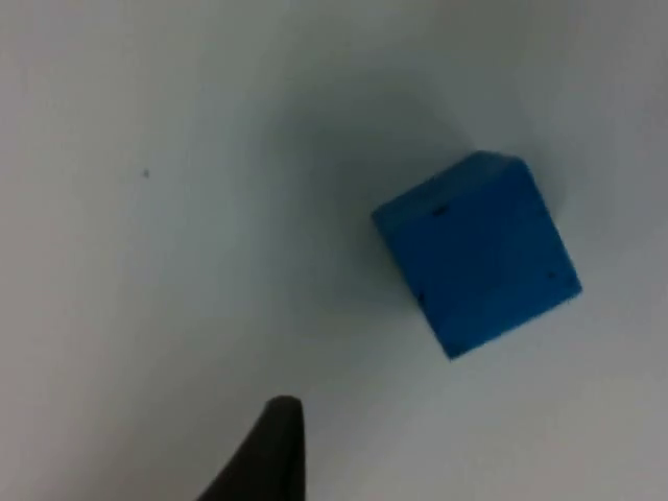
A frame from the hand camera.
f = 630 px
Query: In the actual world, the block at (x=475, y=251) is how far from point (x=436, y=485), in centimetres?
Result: 12.6 cm.
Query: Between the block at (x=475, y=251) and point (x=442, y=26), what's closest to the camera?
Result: The block at (x=475, y=251).
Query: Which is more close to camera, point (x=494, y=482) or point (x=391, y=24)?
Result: Point (x=391, y=24).
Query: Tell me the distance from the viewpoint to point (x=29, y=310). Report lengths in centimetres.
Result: 25.2 cm.
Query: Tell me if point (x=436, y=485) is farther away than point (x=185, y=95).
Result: Yes.
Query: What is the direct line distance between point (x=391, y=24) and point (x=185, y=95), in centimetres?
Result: 8.1 cm.
